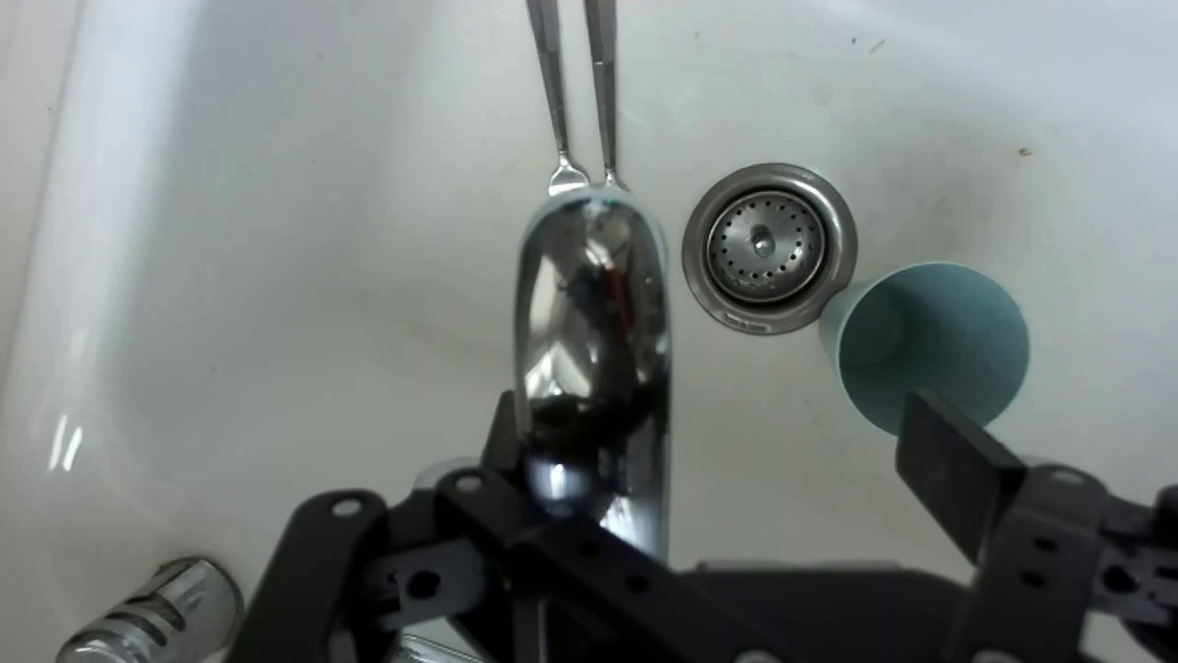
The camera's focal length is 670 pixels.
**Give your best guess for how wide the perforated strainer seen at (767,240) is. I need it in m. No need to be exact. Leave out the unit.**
0.08

